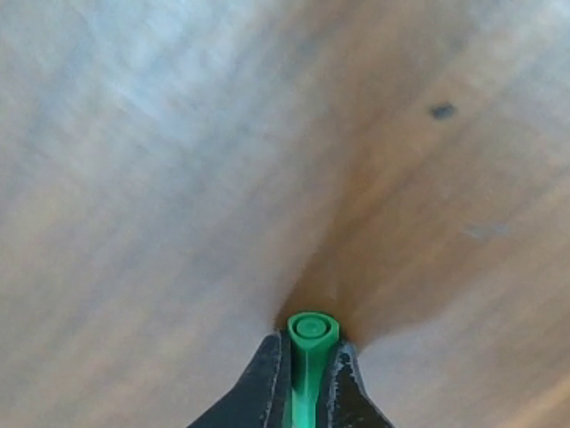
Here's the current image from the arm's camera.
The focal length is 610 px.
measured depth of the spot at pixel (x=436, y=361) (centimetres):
15
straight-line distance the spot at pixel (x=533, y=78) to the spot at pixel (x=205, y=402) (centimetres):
12
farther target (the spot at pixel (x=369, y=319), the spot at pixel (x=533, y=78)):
spot at pixel (x=369, y=319)
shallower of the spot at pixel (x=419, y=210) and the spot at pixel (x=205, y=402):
spot at pixel (x=419, y=210)
